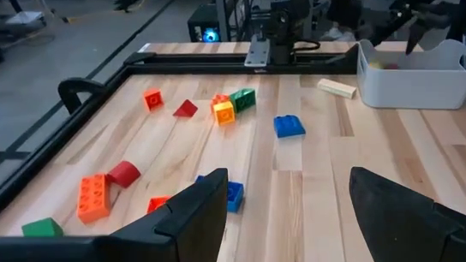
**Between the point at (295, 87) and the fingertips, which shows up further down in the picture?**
In the picture, the fingertips appear further down.

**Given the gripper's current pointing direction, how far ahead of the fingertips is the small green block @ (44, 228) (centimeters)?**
The small green block @ (44, 228) is 16.6 centimeters ahead.

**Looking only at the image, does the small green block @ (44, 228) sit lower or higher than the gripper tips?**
In the image, the small green block @ (44, 228) appears lower than the gripper tips.

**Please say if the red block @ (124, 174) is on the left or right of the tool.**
Hmm, left.

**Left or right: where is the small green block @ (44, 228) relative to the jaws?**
Pretty sure it's left.

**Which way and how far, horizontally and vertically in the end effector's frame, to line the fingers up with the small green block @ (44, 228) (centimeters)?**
The sideways and vertical offset from the gripper's axis to the small green block @ (44, 228) is 26.6 centimeters left and 15.8 centimeters down.

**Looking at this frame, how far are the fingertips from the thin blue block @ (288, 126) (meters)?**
About 0.353 meters.

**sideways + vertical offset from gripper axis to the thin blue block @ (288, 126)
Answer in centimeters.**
To center the thin blue block @ (288, 126) on the tool axis, the gripper moves 3.0 centimeters right and 9.0 centimeters down.

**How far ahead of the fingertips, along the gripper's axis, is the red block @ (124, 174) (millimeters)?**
Around 252 millimeters forward.

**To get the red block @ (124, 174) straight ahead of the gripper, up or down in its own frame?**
In the tool frame, the vertical direction toward the red block @ (124, 174) is down.

